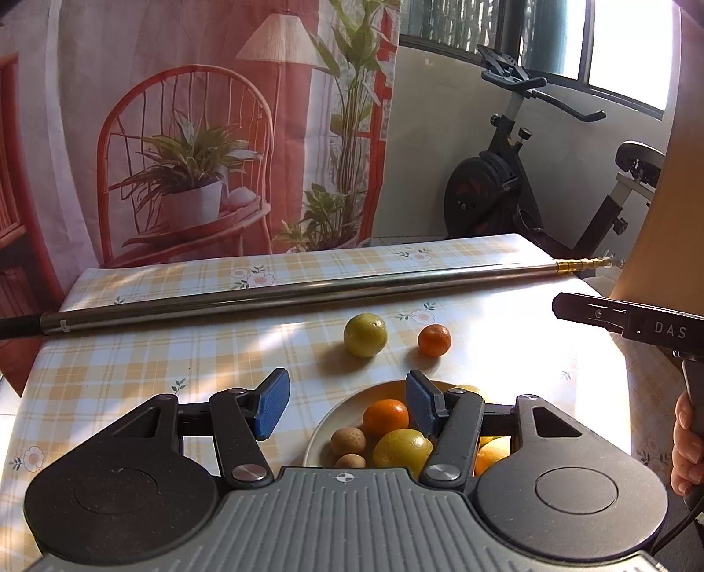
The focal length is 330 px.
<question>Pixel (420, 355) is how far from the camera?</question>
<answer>About 36.1 cm.</answer>
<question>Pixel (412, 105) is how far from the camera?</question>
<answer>About 129.0 cm.</answer>
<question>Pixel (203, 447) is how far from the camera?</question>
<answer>About 24.3 cm.</answer>
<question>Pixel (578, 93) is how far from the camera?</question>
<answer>About 90.2 cm.</answer>
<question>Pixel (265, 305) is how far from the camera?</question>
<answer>About 38.9 cm.</answer>
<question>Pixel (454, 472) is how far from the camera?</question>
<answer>About 5.9 cm.</answer>
